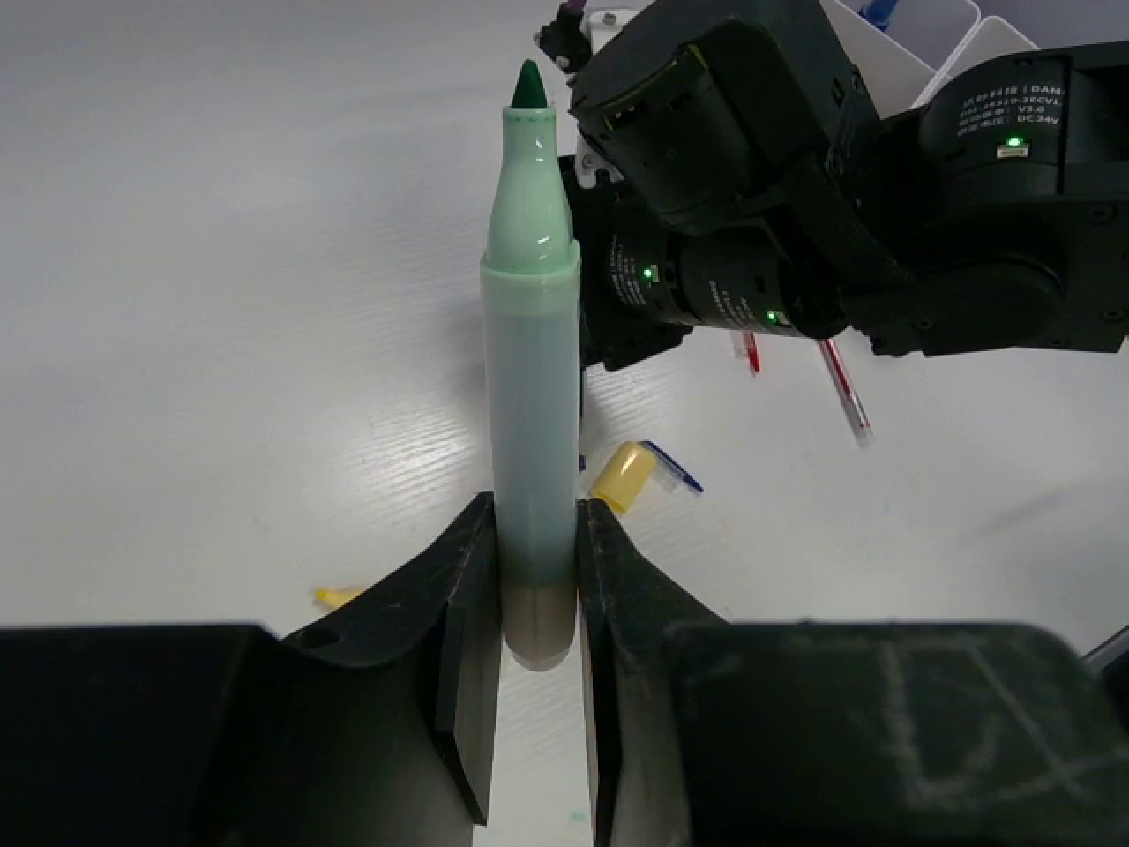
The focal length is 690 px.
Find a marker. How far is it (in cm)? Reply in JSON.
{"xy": [531, 263], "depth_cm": 9.2}
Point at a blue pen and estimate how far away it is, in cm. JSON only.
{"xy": [667, 459], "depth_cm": 42.1}
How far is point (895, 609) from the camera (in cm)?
42.9
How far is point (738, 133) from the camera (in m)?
0.200
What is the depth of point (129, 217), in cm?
39.0
